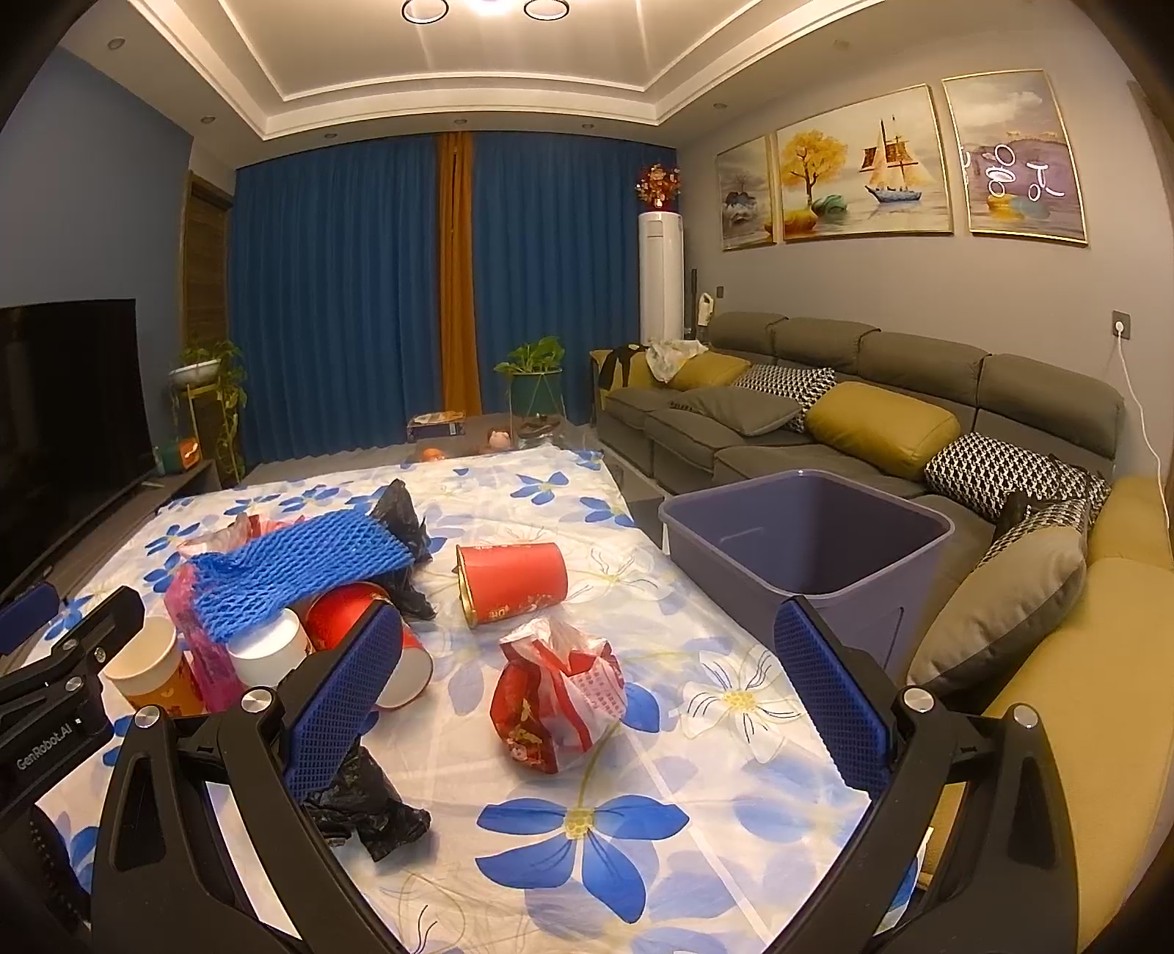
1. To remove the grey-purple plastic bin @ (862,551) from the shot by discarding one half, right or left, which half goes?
right
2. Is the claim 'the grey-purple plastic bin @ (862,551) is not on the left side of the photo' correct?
yes
